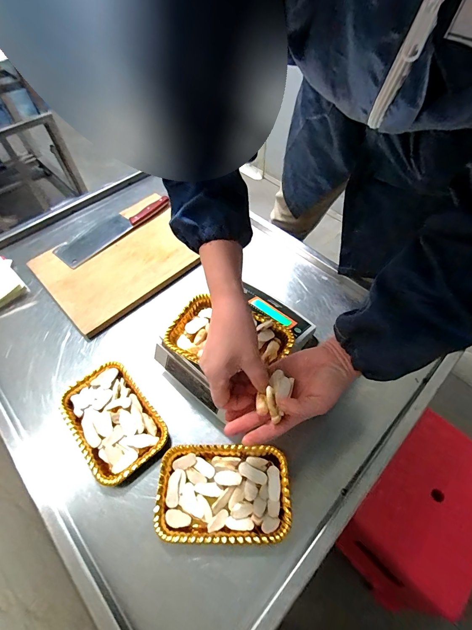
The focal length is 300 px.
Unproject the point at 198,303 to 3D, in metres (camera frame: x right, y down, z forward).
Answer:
(-0.065, -0.019, 0.521)

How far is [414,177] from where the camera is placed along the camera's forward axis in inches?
18.04

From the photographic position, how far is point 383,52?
0.201m

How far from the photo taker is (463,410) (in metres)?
0.920

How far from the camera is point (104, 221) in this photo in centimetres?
76.4

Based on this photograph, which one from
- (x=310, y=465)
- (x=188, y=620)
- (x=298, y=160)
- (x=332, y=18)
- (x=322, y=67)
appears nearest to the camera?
(x=332, y=18)

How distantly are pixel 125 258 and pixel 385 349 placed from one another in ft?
1.926

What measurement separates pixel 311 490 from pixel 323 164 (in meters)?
0.705

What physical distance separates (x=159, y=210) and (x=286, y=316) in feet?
1.475

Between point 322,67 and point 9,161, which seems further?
point 9,161

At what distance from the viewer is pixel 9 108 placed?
1.426 meters

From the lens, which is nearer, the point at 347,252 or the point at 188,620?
the point at 188,620

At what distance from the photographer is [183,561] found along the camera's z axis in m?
0.419

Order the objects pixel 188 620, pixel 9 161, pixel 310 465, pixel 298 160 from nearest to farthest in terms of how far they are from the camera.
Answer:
pixel 188 620 < pixel 298 160 < pixel 310 465 < pixel 9 161

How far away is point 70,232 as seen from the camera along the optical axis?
0.775 meters

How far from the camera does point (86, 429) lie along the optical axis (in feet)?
1.604

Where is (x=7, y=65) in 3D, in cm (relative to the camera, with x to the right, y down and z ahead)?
(-82.1, -89.7, 107.7)

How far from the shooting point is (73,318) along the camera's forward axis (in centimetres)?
60.5

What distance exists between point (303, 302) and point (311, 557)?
16.53 inches

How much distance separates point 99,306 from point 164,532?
42.2 centimetres

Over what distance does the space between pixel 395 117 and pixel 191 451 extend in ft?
1.554

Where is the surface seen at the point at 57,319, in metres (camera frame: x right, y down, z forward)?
(-0.376, 0.008, 0.633)

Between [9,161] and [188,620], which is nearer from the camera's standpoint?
[188,620]
